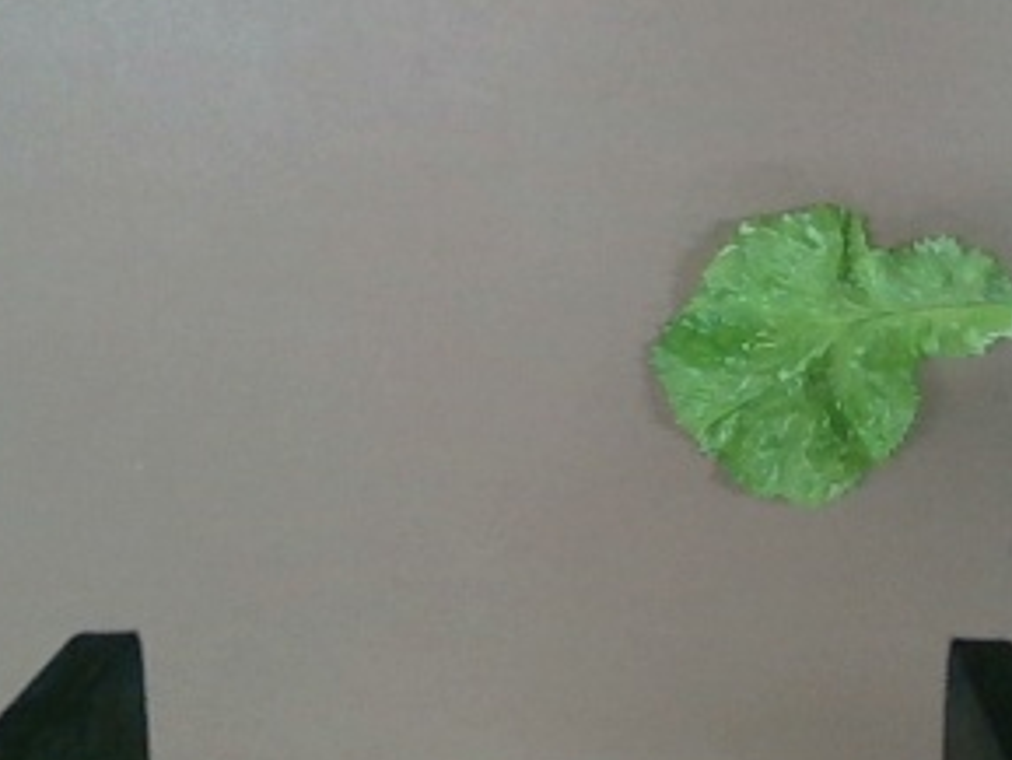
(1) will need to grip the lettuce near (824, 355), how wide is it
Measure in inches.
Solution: About 5.7 in.
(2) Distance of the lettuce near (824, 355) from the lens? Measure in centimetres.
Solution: The camera is 60.1 cm from the lettuce near (824, 355).
